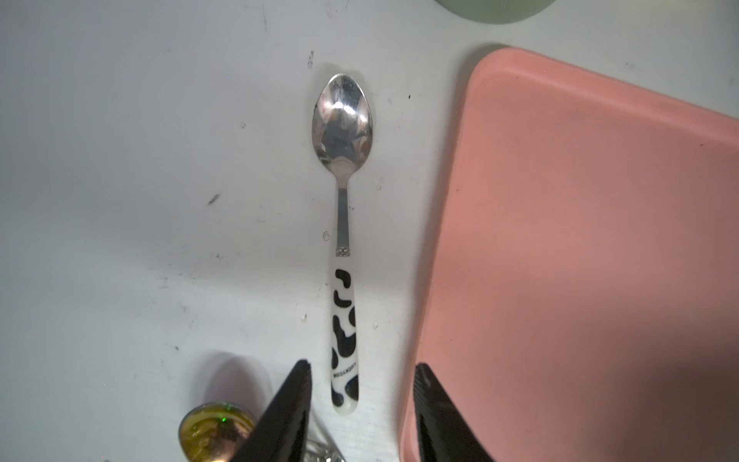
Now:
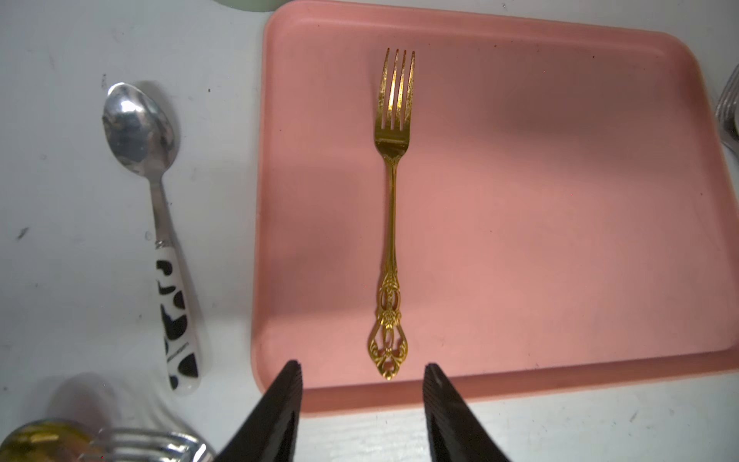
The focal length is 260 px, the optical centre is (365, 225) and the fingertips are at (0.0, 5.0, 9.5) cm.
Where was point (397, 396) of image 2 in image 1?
out of view
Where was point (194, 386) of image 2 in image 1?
[351, 407]
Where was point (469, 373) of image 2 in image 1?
out of view
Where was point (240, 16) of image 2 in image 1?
[454, 22]
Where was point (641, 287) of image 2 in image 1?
out of view
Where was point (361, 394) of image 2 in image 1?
out of view
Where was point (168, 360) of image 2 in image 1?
[335, 373]
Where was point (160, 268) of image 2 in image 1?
[340, 278]
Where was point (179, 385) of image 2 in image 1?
[342, 404]
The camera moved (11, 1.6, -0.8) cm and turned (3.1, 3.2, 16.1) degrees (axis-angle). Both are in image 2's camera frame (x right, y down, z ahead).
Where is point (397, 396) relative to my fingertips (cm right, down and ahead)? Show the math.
In image 1: out of view, so can't triangulate
Estimated depth ≈ 16.5 cm
Right of the camera ≈ 2.1 cm
Down from the camera ≈ 10.2 cm
From the fingertips = (right, down, depth) - fingertips = (2.1, 10.2, 16.5) - (0.0, 5.0, 9.5) = (2.1, 5.2, 7.0) cm
Between the fingers? no
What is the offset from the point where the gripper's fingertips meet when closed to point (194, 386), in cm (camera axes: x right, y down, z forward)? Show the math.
In image 1: (351, 407)
Lens distortion: small
Without the rotation = (351, 407) rotated by (-3.1, -3.2, -16.1) degrees = (391, 427)
Disparity in x = 391 - 194 = 197 px
Pixels from centre = 391 - 365 = 26 px
Depth = (focal length * move right - pixels from centre * move ahead) / disparity = (260 * 11 - 26 * (-0.8)) / 197 = (2860 - (-20.8)) / 197 = 2880.8 / 197 = 14.6 cm
Right of the camera ≈ -9.6 cm
Down from the camera ≈ 8.5 cm
From the fingertips = (right, down, depth) - fingertips = (-9.6, 8.5, 14.6) - (0.0, 5.0, 9.5) = (-9.6, 3.5, 5.1) cm
Between the fingers? no
